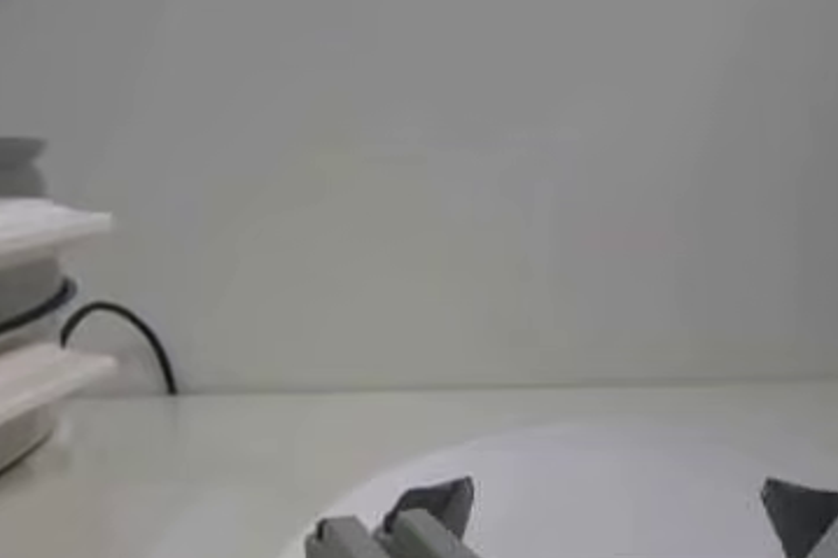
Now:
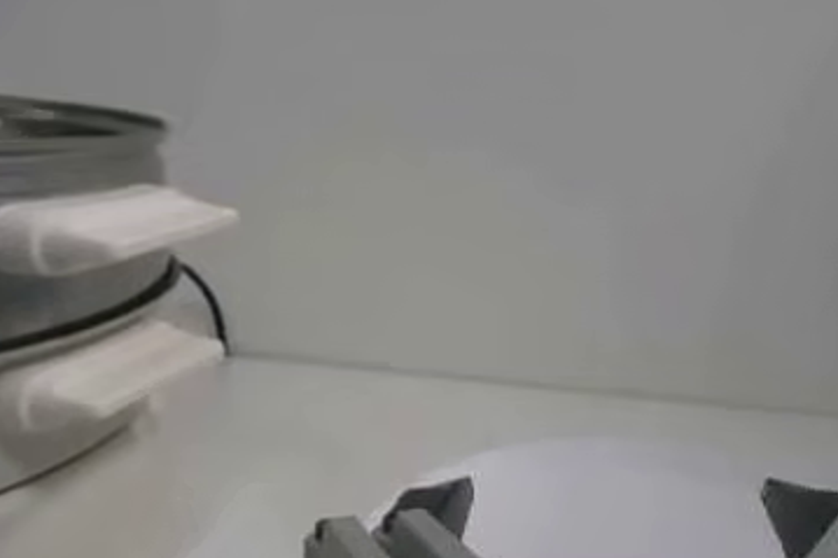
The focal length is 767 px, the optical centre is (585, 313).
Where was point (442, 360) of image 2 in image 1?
[395, 371]
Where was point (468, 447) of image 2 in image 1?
[422, 452]
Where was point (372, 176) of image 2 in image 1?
[298, 190]
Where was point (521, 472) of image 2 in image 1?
[473, 468]
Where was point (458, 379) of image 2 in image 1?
[414, 388]
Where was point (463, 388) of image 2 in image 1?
[419, 397]
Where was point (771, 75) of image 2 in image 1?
[689, 36]
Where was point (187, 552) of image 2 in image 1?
out of view
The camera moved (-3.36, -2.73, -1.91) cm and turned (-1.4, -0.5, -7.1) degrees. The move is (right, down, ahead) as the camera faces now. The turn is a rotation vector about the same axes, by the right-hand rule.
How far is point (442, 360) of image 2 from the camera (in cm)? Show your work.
Same point in image 1: (395, 371)
Lens distortion: small
With the camera's turn undone = (395, 371) rotated by (1.4, 0.5, 7.1) degrees = (398, 329)
Shift in x = 398 - 442 = -44 px
Pixels from centre = 398 - 585 = -187 px
Depth = (focal length * move right - pixels from centre * move ahead) / shift = (767 * (-3.36) - (-187) * (-1.91)) / (-44) = (-2577.12 - 357.17) / (-44) = -2934.29 / (-44) = 66.7 cm
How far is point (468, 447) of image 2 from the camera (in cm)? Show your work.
Same point in image 1: (422, 452)
Lens distortion: small
With the camera's turn undone = (422, 452) rotated by (1.4, 0.5, 7.1) degrees = (415, 412)
Shift in x = 415 - 468 = -53 px
Pixels from centre = 415 - 585 = -170 px
Depth = (focal length * move right - pixels from centre * move ahead) / shift = (767 * (-3.36) - (-170) * (-1.91)) / (-53) = (-2577.12 - 324.7) / (-53) = -2901.82 / (-53) = 54.8 cm
